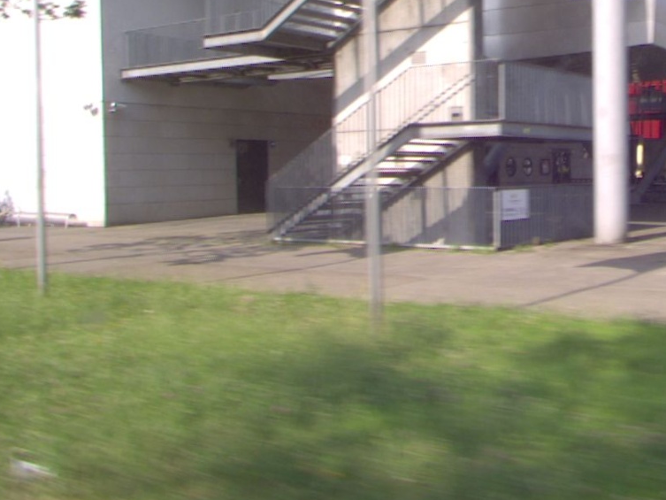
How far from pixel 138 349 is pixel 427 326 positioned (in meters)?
2.39

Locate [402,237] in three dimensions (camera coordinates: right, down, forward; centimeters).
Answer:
(150, -24, 1887)

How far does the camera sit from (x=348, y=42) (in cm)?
1963

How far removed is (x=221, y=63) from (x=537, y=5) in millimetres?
8378

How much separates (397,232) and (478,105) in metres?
3.29

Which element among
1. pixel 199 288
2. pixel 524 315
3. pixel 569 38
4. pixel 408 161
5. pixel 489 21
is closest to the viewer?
pixel 524 315

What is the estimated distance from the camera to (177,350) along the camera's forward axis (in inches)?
280

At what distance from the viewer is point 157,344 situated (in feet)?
23.4

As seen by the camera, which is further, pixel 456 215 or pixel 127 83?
pixel 127 83

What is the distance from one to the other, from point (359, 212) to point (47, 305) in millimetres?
10854

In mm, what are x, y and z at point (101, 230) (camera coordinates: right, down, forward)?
(-5740, -531, 24133)

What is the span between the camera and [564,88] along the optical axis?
16.1 meters

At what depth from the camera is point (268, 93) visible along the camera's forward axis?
30.2m

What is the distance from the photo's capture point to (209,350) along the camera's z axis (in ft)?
22.7

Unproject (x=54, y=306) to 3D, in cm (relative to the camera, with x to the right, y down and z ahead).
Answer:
(-269, 52, 959)

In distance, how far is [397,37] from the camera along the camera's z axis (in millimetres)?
18610

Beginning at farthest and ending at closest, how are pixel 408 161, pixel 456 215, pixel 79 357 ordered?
1. pixel 408 161
2. pixel 456 215
3. pixel 79 357

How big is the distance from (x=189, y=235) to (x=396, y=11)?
6865 mm

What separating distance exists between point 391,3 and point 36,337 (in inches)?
510

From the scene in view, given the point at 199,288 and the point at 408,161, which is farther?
the point at 408,161

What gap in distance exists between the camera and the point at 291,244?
17.8 m

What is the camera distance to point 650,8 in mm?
18495

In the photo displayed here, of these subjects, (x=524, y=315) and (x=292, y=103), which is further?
(x=292, y=103)
